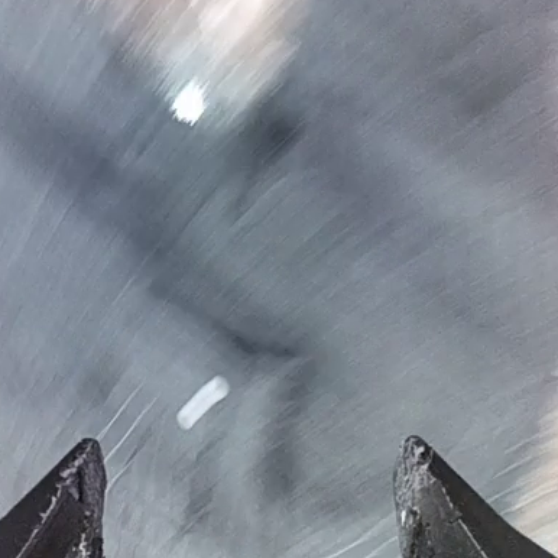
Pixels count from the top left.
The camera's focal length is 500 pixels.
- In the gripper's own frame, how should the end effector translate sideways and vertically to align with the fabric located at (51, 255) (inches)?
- Left by 5.0 in / down by 2.6 in.
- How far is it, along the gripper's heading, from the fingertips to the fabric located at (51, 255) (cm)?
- 19.6 cm.
